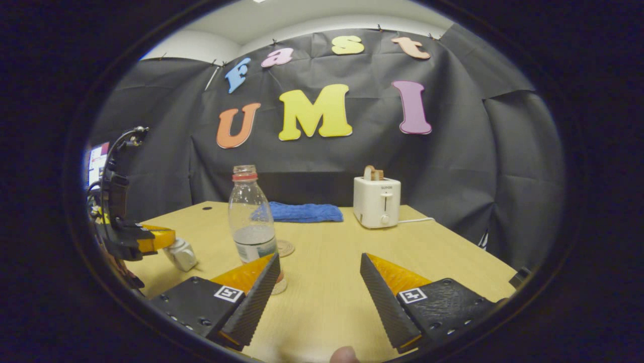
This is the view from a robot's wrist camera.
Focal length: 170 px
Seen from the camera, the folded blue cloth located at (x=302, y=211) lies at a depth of 0.625 m.
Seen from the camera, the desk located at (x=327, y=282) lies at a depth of 0.255 m.
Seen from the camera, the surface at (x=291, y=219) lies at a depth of 0.587 m.
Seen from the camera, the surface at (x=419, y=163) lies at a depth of 0.618 m.
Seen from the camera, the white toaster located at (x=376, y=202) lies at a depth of 0.469 m.
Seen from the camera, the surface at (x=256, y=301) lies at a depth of 0.076 m.
